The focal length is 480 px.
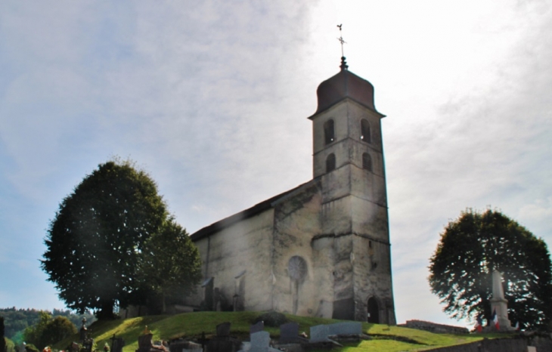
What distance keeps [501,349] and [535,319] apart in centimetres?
1606

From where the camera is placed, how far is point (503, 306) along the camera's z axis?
26.9 m

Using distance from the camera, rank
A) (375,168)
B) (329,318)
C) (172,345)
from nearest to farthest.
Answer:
(172,345)
(329,318)
(375,168)

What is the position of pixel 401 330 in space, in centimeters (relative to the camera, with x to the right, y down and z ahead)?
(662, 818, 2528)

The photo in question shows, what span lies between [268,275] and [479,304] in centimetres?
1592

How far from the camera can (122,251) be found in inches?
1280

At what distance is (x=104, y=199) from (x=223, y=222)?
9.92 meters

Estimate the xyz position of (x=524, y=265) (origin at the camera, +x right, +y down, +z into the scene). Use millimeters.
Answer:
(17704, 6386, 34062)

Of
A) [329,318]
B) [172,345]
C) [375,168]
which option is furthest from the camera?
[375,168]

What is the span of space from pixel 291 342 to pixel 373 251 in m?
16.1

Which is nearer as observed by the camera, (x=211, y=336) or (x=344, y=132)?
(x=211, y=336)

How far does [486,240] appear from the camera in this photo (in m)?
35.7

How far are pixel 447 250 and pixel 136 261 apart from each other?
75.5 feet

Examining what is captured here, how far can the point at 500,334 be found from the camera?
24422 millimetres

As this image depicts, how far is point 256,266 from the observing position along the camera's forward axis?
3256 centimetres

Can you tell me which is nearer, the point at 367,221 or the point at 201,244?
the point at 367,221

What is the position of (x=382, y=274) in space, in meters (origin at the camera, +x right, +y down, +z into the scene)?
(7.41, 6.88, 33.31)

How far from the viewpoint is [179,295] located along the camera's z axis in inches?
1275

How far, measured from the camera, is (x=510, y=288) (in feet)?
112

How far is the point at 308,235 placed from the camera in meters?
33.8

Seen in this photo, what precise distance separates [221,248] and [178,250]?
5.63m

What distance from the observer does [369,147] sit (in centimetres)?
3669
